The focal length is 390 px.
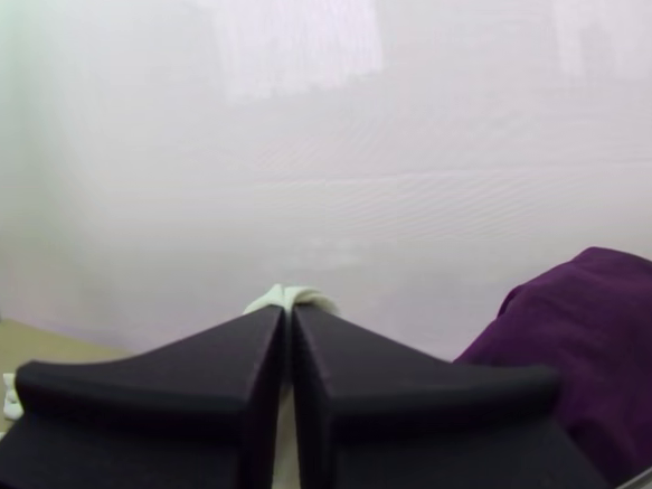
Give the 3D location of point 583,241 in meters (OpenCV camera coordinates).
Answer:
(0.351, 0.003, 0.438)

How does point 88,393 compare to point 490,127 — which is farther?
point 490,127

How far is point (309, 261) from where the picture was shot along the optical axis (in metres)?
0.539

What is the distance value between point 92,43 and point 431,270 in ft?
2.058

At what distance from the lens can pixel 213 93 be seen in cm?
47.1

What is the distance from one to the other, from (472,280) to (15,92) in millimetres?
898

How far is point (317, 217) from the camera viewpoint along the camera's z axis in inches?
20.08

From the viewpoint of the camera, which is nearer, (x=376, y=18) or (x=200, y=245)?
(x=376, y=18)

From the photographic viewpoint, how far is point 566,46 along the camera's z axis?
13.87 inches

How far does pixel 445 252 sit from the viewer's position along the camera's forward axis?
1.605ft

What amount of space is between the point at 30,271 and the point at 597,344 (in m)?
1.024

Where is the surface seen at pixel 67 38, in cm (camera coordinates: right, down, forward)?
(-43.7, -34.7, 47.6)

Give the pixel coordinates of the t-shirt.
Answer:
[293, 293]

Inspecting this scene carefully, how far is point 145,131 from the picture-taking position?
0.514 metres

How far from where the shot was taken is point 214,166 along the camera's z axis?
1.683ft

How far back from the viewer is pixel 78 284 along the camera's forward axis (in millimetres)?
687

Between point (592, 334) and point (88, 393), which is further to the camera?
point (592, 334)

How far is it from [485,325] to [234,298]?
0.385 meters
